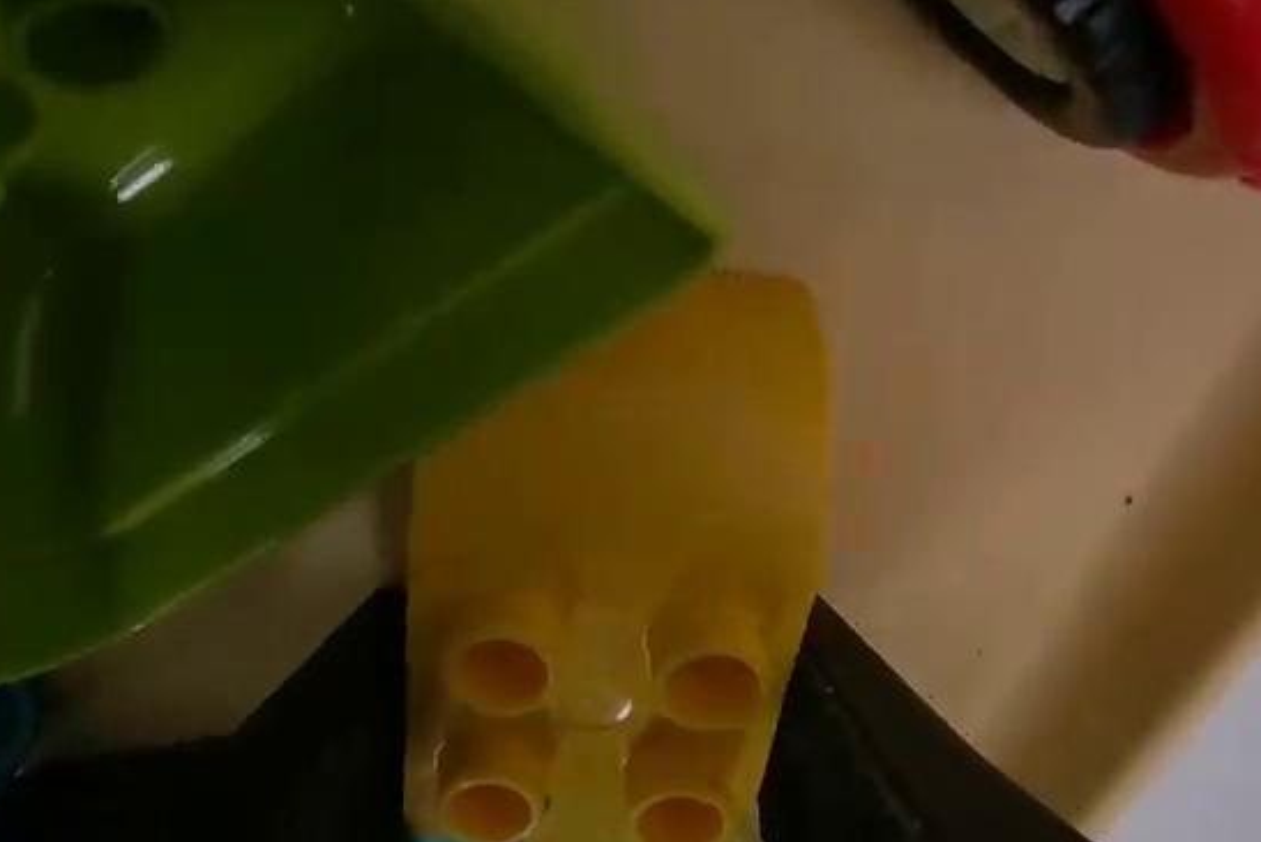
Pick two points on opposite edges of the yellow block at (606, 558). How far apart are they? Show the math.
Real span ≈ 3.2 cm
Endpoints: (410, 556), (824, 562)
Span in pixels = √((824 - 410)² + (562 - 556)²) = 414 px
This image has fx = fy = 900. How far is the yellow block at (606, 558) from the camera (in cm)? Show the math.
Depth = focal length × real span / span in pixels = 900 × 3.2 / 414 = 7.0 cm
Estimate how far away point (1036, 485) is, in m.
0.09
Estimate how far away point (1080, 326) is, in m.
0.09
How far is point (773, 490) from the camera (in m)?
0.07
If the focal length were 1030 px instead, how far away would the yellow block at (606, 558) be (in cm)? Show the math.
Depth = focal length × real span / span in pixels = 1030 × 3.2 / 414 = 8.0 cm
